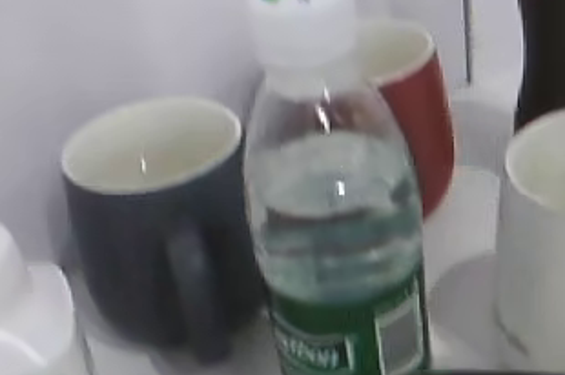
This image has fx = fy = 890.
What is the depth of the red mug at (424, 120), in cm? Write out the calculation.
Real size ~ 8.9 cm
Edges: (385, 21), (449, 182)
Size in pixels = sqrt((449 - 385)**2 + (182 - 21)**2) = 173 px
Distance = focal length * real size / size in pixels = 890 * 8.9 / 173 = 45.8 cm
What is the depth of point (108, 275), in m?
0.373
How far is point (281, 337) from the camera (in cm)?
31.9
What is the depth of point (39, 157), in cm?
43.7
